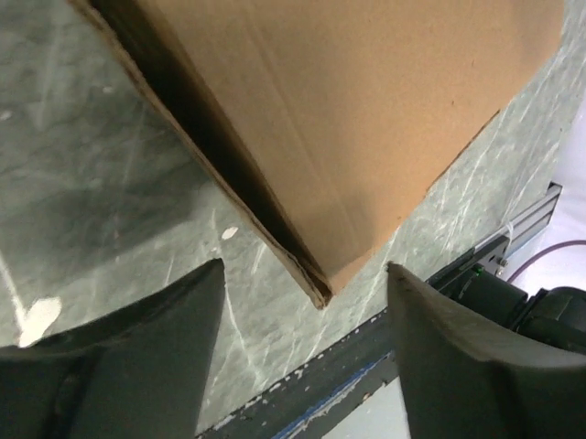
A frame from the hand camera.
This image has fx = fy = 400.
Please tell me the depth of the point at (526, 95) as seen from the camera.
Maybe 35.2 cm.
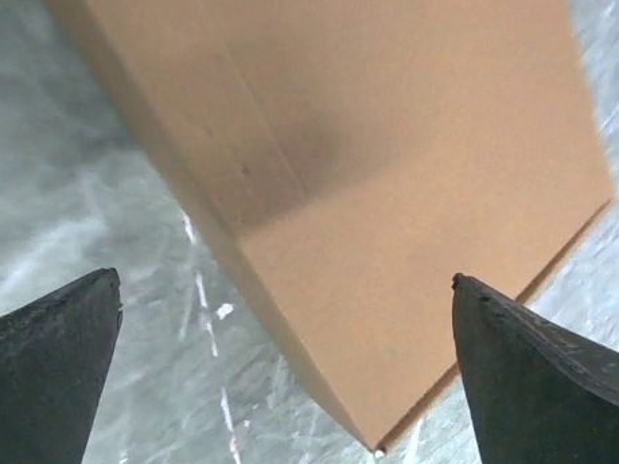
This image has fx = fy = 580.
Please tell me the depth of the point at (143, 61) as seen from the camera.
Maybe 16.0 cm.
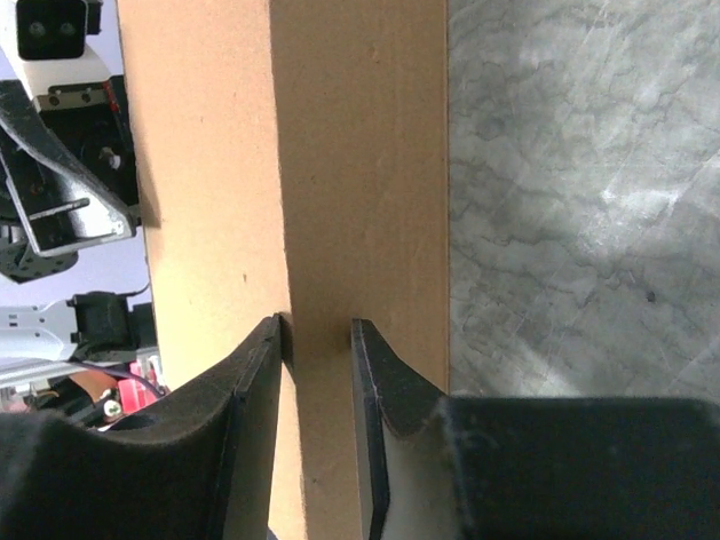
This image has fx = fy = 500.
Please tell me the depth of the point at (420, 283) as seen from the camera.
Maybe 16.3 cm.
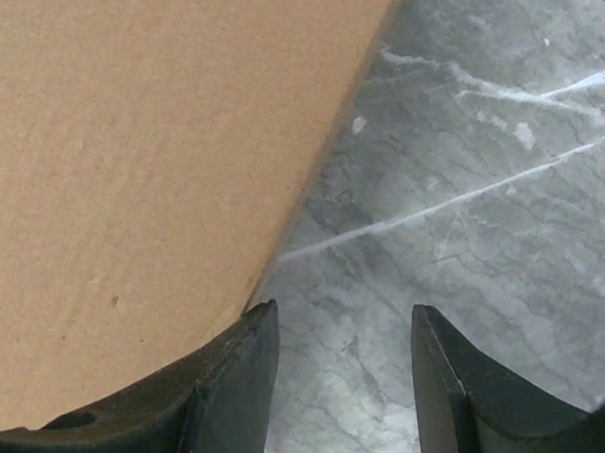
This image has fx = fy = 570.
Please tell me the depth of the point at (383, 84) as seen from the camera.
Maybe 18.2 cm.
